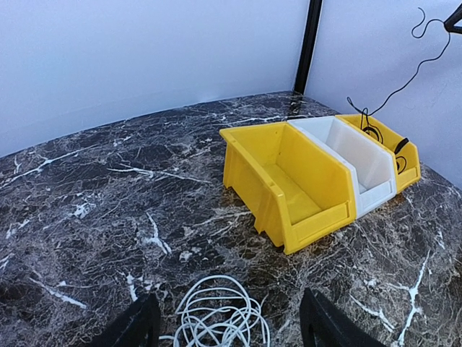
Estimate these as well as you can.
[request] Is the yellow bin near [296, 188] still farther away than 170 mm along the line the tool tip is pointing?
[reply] Yes.
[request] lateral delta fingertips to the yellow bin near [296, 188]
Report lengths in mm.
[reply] Close to 105 mm to the right.
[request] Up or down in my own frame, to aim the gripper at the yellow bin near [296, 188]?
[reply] The gripper should go down.
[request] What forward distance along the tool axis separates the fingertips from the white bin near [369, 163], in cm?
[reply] About 28.0 cm.
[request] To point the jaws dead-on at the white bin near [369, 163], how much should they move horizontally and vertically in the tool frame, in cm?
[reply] It's 23.8 cm to the right and 4.4 cm down in the gripper's frame.
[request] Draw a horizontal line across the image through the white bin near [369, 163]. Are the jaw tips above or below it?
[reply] The jaw tips appear below the white bin near [369, 163] in the image.
